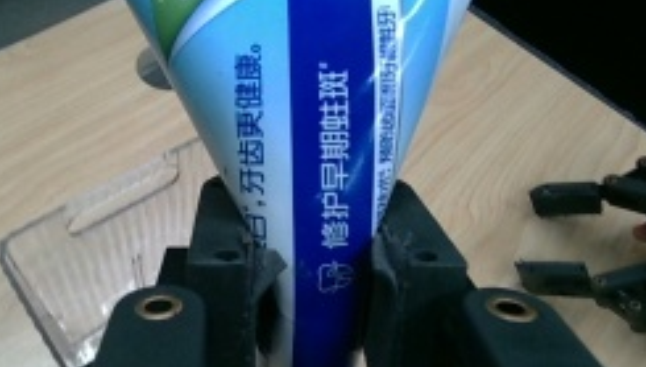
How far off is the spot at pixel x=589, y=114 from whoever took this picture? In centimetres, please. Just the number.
48

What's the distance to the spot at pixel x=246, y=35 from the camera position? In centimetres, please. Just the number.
8

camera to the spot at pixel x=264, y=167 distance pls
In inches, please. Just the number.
3

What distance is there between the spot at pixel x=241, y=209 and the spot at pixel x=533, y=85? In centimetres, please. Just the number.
44

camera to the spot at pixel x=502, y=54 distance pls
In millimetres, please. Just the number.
500

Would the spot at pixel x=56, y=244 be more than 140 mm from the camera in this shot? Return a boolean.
True

